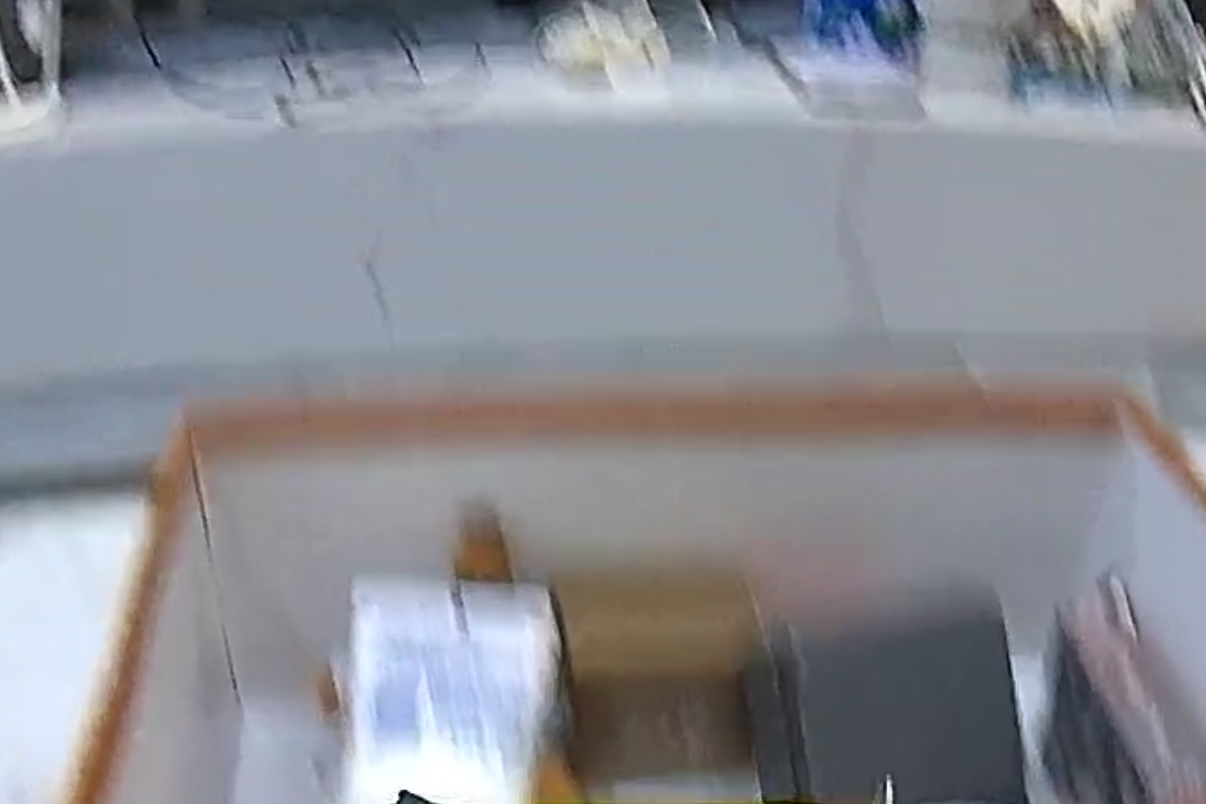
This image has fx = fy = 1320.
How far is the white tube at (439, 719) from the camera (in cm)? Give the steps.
Physical span ≈ 5.3 cm
Endpoints: (344, 719), (558, 719)
Span in pixels = 558 - 344 = 214 px
Distance = focal length · physical span / span in pixels = 1320 · 5.3 / 214 = 32.7 cm
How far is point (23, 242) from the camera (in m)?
1.269
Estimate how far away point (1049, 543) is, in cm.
41.1
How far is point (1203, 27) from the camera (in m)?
1.586
